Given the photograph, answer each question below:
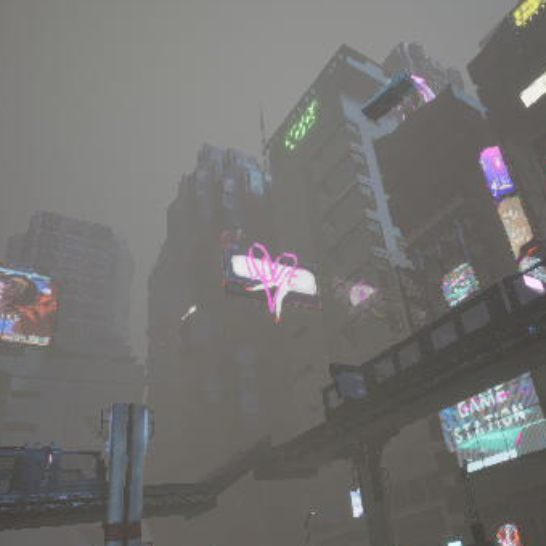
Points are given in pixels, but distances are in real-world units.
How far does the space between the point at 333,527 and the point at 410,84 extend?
49732mm

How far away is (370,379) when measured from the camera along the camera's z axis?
37.0 meters

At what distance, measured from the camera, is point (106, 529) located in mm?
35065

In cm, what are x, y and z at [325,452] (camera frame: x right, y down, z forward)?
(477, 1543, 4375)

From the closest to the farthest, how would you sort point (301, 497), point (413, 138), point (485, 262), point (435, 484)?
point (485, 262)
point (435, 484)
point (413, 138)
point (301, 497)

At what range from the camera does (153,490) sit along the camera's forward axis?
38584mm

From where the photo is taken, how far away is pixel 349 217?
70.3 m

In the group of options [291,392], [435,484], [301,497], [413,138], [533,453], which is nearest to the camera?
[533,453]

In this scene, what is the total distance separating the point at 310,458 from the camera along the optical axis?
149ft

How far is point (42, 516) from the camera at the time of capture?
116 feet

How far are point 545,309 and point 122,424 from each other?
2958cm

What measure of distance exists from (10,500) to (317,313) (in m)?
43.9

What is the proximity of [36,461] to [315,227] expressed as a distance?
163ft

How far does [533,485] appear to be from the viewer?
1376 inches

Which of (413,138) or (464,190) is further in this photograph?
(413,138)

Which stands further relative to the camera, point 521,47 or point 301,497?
point 301,497

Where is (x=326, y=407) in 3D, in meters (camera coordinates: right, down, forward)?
(4.60, 10.81, 40.99)

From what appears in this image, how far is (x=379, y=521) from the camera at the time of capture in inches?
1505

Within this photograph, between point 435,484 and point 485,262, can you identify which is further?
point 435,484

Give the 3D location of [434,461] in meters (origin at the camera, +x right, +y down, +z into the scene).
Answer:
(15.99, 18.50, 47.89)

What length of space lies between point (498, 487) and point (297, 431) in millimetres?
41571

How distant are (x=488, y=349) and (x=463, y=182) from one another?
24.2 m

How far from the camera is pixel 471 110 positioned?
50900 mm
